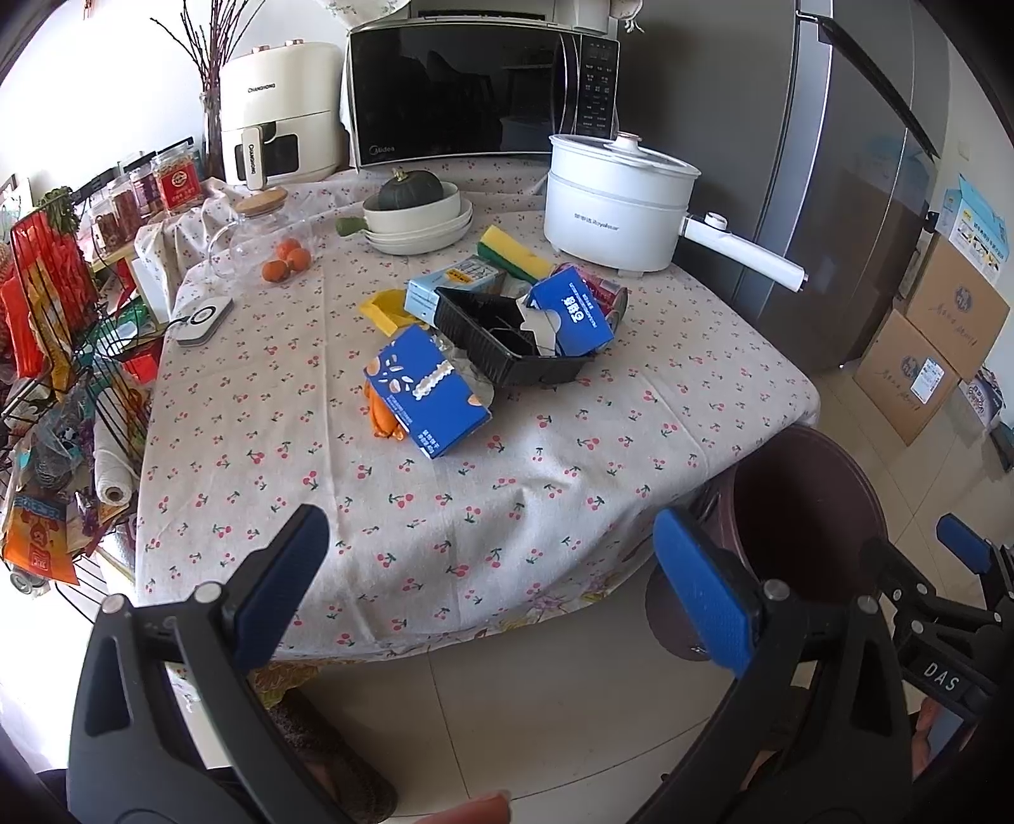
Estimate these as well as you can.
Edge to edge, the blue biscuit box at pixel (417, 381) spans 2.3 inches.
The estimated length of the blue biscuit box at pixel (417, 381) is 3.6 inches.
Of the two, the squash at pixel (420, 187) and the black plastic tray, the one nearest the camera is the black plastic tray.
